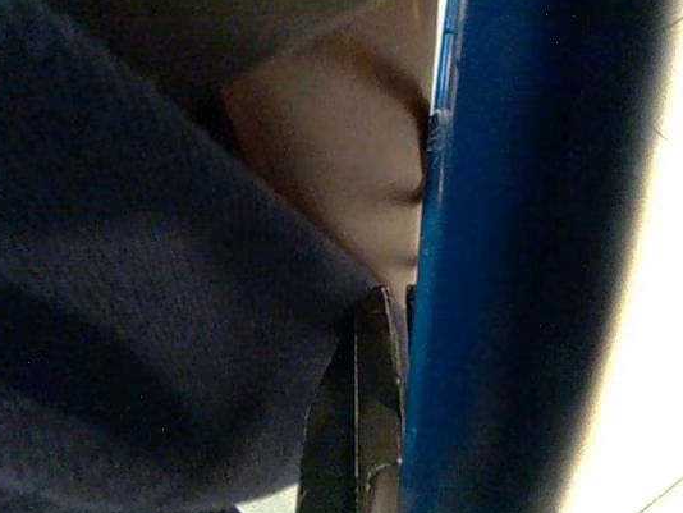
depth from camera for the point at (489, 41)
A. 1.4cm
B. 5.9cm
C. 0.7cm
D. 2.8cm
B. 5.9cm
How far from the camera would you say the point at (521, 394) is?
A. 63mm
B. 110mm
A. 63mm
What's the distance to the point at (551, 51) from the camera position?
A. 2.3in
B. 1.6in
A. 2.3in
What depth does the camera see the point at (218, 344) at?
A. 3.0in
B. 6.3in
A. 3.0in
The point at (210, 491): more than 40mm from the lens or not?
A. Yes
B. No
A. Yes
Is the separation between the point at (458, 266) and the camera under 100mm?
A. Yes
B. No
A. Yes
